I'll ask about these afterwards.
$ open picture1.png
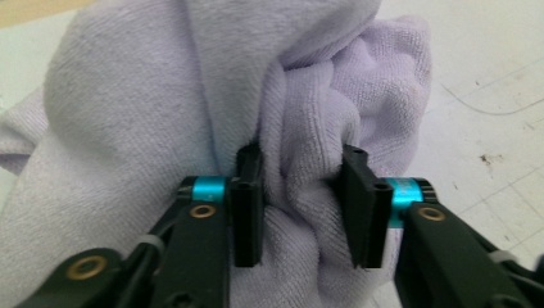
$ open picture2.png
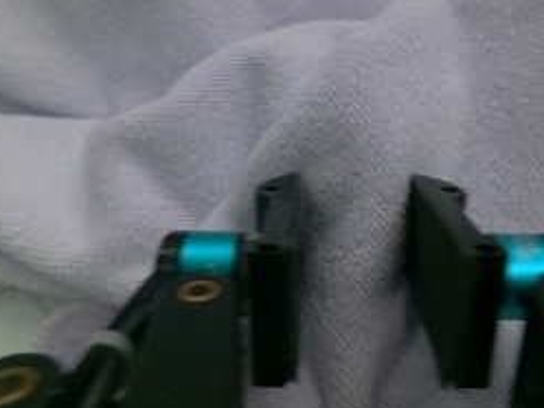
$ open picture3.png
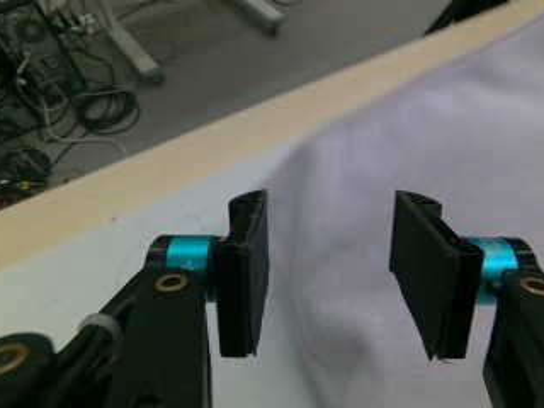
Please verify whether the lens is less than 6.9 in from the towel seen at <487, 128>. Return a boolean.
false
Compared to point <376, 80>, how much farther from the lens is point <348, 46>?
43.6 in
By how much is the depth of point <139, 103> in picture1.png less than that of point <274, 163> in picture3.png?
9.4 in
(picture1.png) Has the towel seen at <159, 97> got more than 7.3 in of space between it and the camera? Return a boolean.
false
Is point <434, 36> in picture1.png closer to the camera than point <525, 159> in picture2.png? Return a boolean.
false
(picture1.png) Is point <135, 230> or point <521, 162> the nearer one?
point <135, 230>
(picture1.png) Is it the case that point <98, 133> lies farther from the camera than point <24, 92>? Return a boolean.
false
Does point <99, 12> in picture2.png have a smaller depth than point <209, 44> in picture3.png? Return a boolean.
true
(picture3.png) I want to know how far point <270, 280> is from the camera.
10.1 in
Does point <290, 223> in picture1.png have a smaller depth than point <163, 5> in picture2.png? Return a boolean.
true
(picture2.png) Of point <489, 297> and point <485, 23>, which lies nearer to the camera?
point <489, 297>
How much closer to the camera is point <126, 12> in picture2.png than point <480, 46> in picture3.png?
9.2 in
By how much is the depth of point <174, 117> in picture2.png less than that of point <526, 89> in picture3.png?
8.8 in
